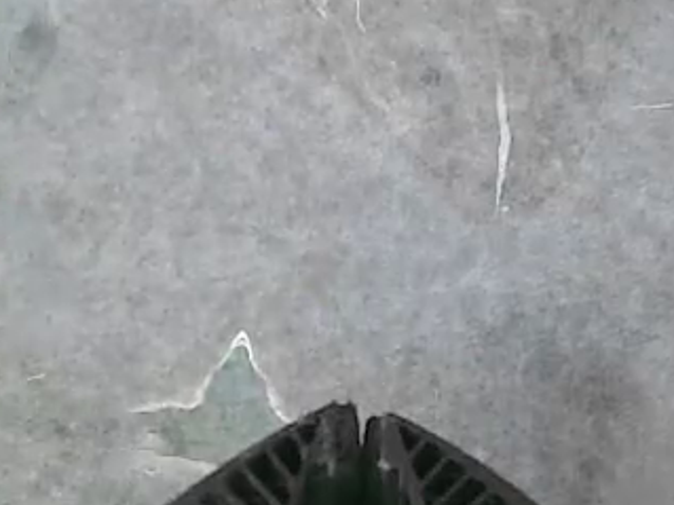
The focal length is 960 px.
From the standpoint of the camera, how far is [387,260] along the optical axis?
0.607 feet

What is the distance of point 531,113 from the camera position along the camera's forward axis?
0.627 feet

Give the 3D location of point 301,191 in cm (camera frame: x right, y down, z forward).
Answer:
(-0.7, -1.2, 19.5)

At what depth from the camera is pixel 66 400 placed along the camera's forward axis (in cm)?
18.7

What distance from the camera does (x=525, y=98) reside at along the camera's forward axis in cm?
19.2

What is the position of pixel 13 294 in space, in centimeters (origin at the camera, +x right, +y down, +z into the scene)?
(-6.5, 0.9, 19.8)

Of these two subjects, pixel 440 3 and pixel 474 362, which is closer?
pixel 474 362

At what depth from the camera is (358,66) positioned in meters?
0.203

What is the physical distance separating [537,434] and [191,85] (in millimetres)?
104

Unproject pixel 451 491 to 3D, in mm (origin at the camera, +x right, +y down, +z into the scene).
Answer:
(13, 27, 109)

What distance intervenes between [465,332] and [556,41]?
6.5 cm

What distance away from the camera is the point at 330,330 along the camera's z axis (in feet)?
0.597

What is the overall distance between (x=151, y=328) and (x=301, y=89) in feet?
0.192

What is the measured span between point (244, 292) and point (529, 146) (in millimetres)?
63

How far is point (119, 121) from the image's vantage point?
8.23 inches

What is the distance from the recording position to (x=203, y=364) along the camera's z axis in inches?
7.27

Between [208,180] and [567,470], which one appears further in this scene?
[208,180]

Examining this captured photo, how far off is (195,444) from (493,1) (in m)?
0.109

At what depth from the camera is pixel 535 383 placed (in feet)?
0.559

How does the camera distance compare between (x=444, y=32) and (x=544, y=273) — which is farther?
(x=444, y=32)

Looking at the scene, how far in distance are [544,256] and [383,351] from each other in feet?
0.116
